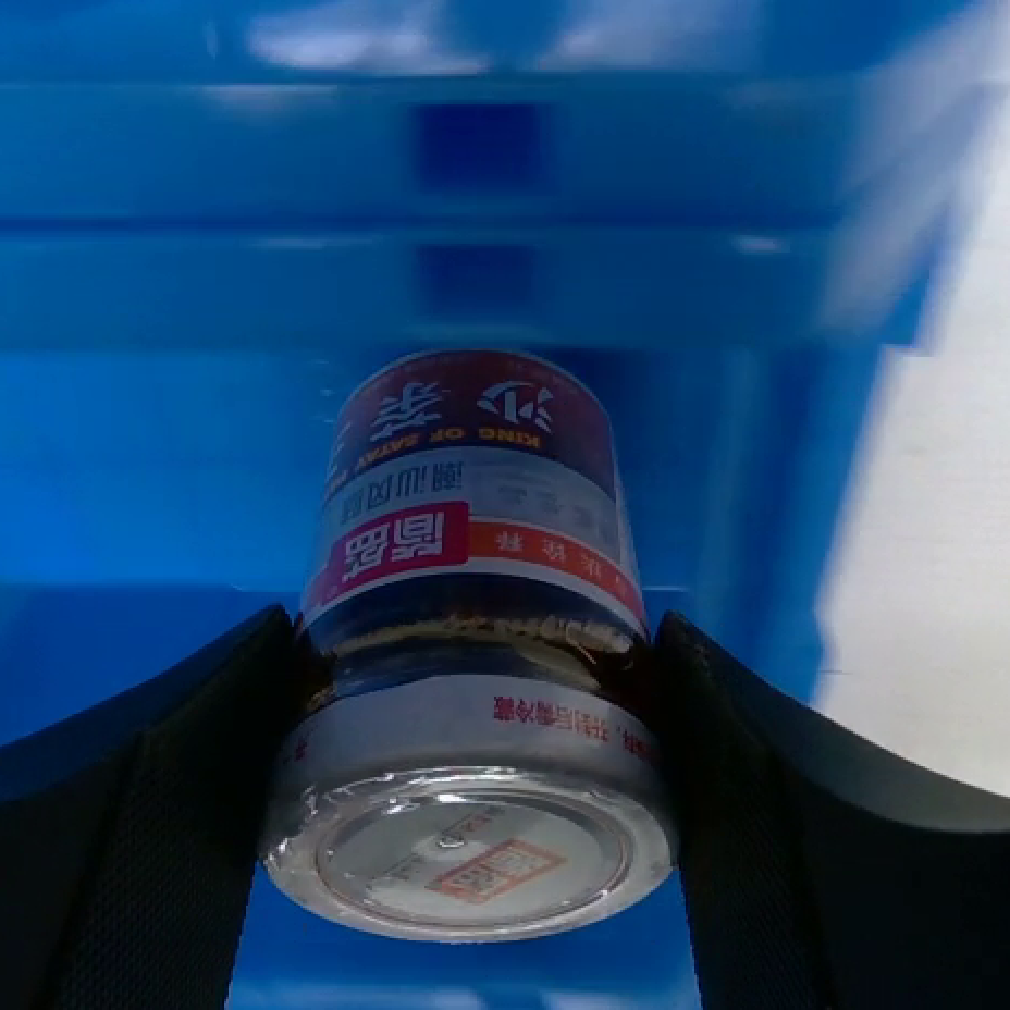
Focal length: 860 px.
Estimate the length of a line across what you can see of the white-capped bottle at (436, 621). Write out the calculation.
True span ≈ 9.6 cm
Edge pixels: (400, 361), (481, 940)
Span in pixels = sqrt((481 - 400)^2 + (940 - 361)^2) = 585 px
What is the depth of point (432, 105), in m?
0.065
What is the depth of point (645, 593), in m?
0.237
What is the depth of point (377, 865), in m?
0.112
